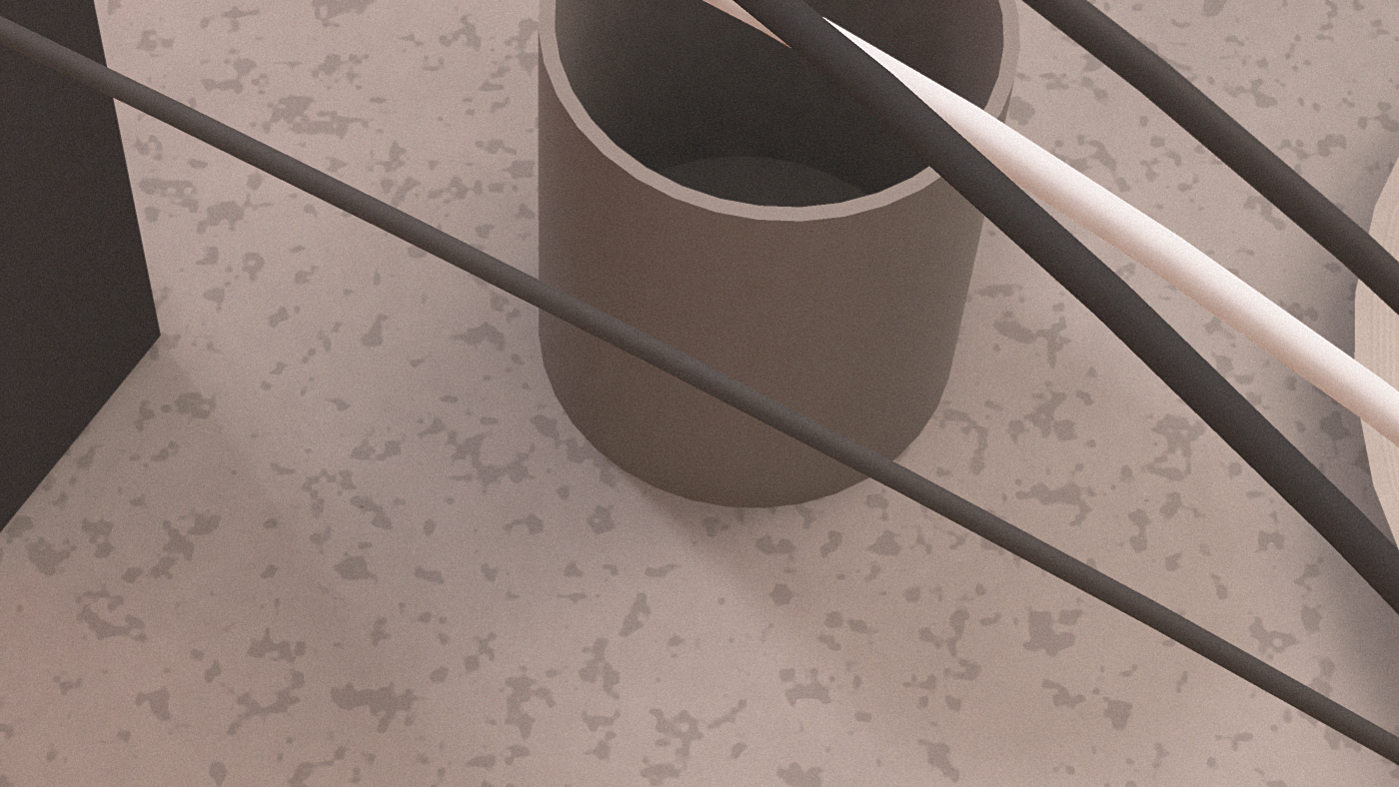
1. distance from camera to the point at (328, 251)?
From where the picture was taken, the point at (328, 251) is about 0.666 m away.
2. how far apart the point at (328, 251) and the point at (4, 349)
A straight line from the point at (328, 251) to the point at (4, 349) would be 0.097 m long.
3. what depth is the point at (4, 349) at
In camera coordinates, the point at (4, 349) has a depth of 0.587 m.
